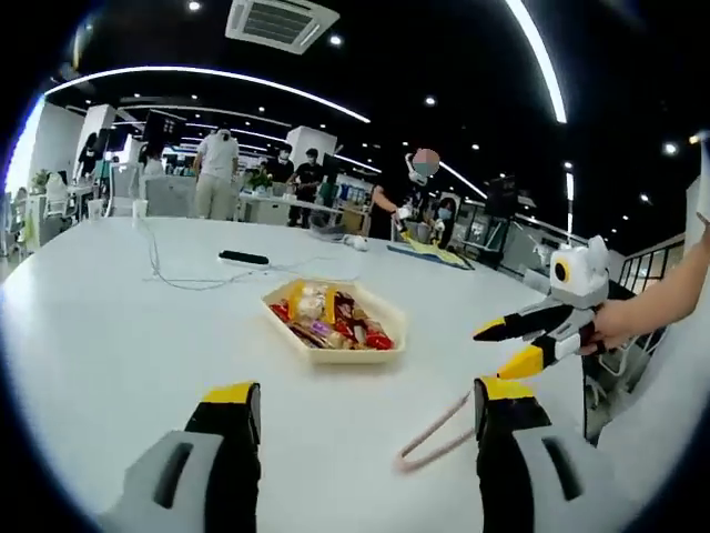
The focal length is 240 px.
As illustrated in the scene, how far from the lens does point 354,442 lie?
0.532ft

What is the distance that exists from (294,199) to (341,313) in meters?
3.423

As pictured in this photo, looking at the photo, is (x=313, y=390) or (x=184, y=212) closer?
(x=313, y=390)

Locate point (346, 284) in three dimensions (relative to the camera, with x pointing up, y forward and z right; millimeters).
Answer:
(-21, 427, -29)

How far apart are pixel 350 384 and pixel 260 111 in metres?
5.830

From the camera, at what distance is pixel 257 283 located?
40.1 cm

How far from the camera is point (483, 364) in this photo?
324mm

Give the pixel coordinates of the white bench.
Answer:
(133, 333)

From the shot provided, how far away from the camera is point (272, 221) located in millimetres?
2644

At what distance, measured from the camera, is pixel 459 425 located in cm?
19.7

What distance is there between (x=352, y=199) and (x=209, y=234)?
5157 millimetres

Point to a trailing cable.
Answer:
(200,285)

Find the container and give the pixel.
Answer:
(391, 347)

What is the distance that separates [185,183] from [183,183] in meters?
0.018

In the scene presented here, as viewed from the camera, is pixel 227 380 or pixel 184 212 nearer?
pixel 227 380

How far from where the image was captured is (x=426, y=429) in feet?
0.622

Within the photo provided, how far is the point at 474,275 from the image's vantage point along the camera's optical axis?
108.5cm

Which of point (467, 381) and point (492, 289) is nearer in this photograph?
point (467, 381)

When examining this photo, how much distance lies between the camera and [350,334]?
299 mm

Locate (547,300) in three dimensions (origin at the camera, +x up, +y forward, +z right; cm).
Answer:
(-3.6, 23.9, 24.5)
